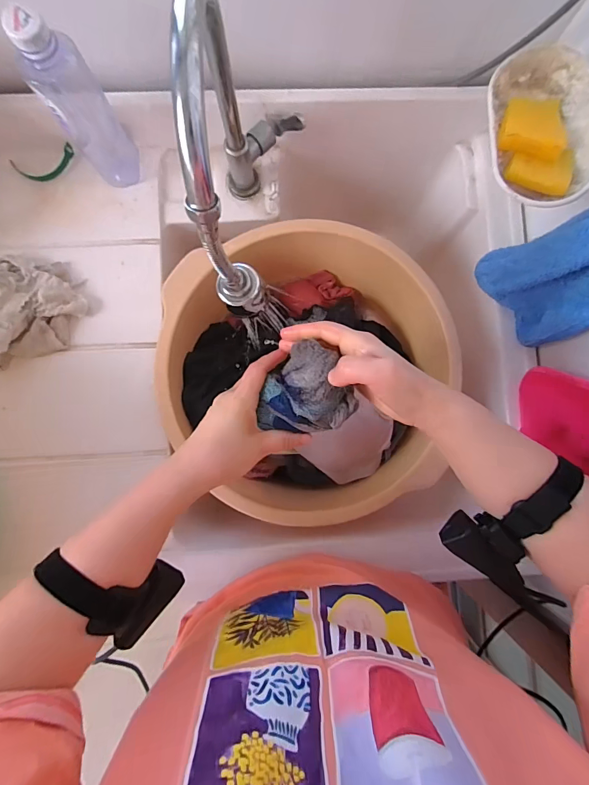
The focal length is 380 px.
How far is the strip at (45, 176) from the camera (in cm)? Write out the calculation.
Edge pixels: (13, 170), (74, 150)
True span ~ 8.0 cm
Span in the image = sqrt((74 - 13)**2 + (170 - 150)**2) = 64 px
Distance = focal length * true span / span in the image = 380 * 8.0 / 64 = 47.5 cm
